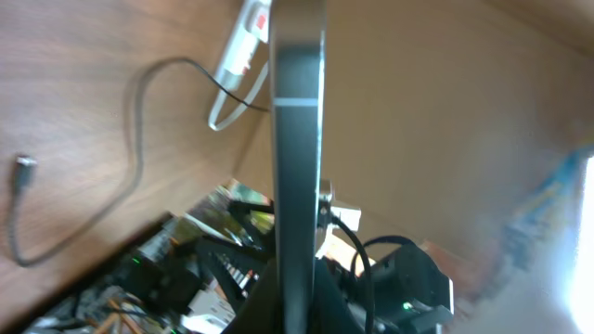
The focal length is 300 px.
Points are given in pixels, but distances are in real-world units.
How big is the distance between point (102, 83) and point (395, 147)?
0.748m

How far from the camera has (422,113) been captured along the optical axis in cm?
82.8

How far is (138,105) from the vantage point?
0.365 meters

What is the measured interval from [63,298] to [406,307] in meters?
0.491

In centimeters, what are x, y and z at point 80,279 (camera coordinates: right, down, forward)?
(-34.1, 17.5, 46.7)

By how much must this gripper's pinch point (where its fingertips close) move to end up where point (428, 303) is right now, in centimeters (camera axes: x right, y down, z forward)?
(11.0, 8.0, 15.4)

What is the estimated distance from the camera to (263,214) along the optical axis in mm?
368

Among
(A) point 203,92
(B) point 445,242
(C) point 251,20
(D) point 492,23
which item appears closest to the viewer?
(C) point 251,20

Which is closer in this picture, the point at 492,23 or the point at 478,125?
the point at 492,23

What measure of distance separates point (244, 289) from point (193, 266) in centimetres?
30.8

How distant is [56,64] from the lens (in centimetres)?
24.1

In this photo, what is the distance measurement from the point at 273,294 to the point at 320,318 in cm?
1.3

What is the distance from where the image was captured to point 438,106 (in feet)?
2.669

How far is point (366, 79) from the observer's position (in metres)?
0.839

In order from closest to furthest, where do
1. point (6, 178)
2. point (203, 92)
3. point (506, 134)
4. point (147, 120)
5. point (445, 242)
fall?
1. point (6, 178)
2. point (147, 120)
3. point (203, 92)
4. point (506, 134)
5. point (445, 242)

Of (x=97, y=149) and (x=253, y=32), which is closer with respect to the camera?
(x=97, y=149)

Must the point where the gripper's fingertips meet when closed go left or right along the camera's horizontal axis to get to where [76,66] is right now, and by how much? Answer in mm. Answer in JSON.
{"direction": "left", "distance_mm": 191}

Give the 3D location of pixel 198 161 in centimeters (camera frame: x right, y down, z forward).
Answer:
(-21.6, -1.3, 65.2)

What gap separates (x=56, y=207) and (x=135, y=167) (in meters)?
0.116

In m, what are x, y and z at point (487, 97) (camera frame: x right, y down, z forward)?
(0.498, -0.184, 0.782)

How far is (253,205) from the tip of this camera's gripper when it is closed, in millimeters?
282

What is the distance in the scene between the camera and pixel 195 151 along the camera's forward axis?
0.603 meters

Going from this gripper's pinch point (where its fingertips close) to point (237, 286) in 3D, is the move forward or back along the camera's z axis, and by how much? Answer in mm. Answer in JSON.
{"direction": "forward", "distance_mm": 178}

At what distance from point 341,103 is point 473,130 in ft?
1.205

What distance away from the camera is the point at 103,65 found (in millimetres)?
284

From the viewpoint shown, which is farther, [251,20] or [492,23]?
[492,23]

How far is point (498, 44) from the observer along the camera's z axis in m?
0.741
